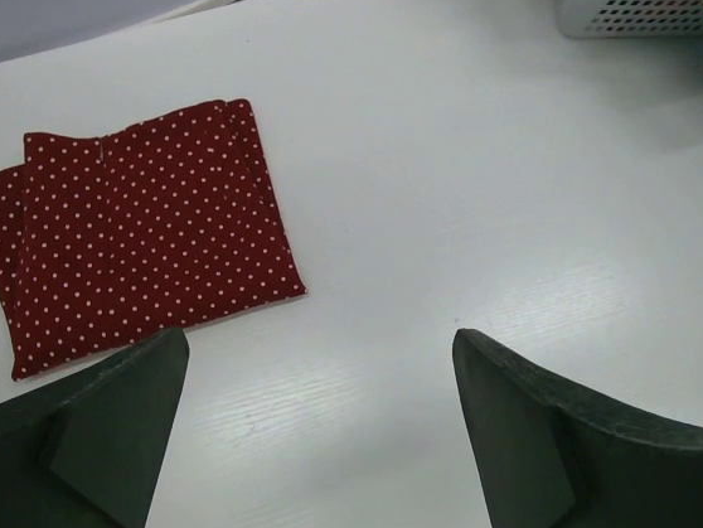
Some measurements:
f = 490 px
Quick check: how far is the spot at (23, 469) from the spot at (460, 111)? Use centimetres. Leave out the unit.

47.1

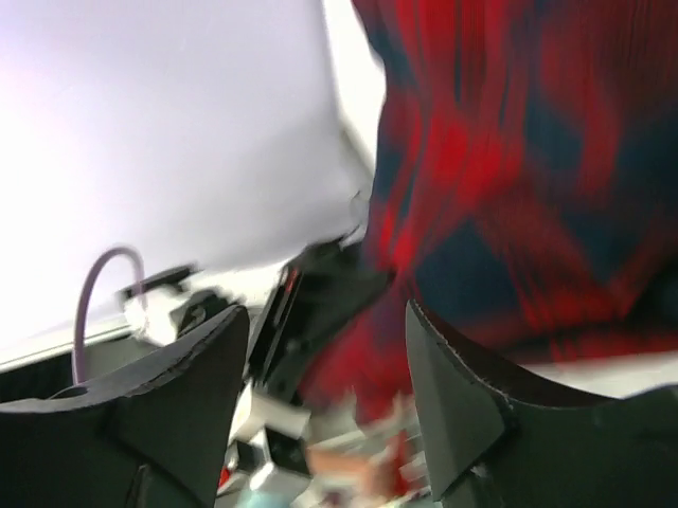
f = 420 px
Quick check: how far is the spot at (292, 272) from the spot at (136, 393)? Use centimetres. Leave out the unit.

23.5

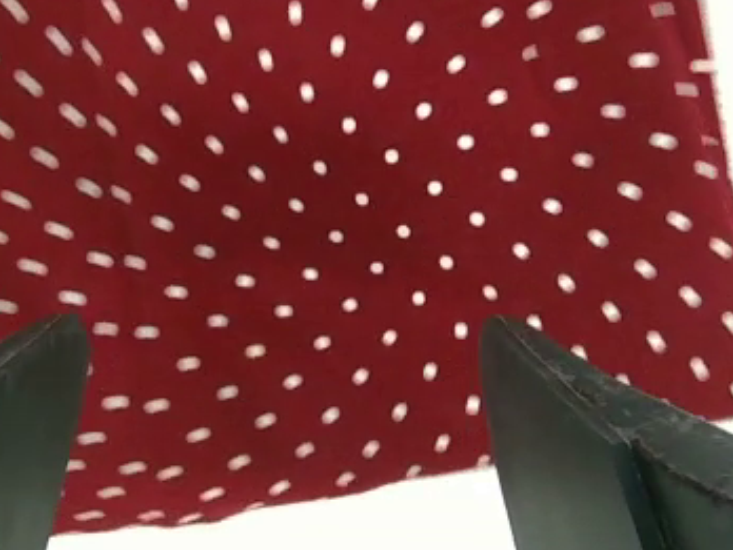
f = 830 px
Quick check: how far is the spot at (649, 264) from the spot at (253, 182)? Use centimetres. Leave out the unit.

9.9

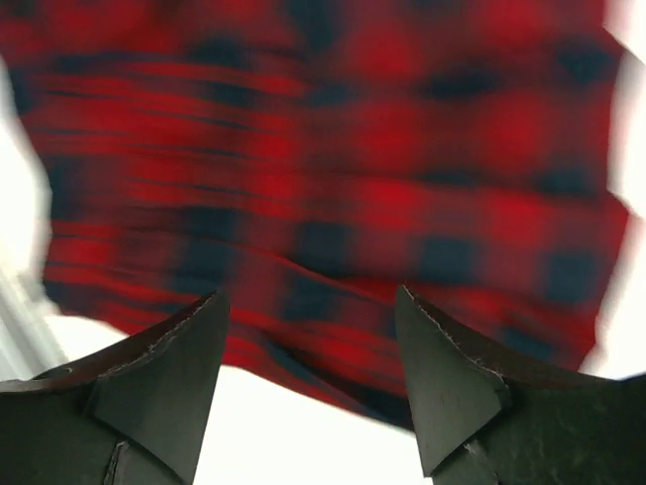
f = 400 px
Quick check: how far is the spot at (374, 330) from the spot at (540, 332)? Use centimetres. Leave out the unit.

11.9

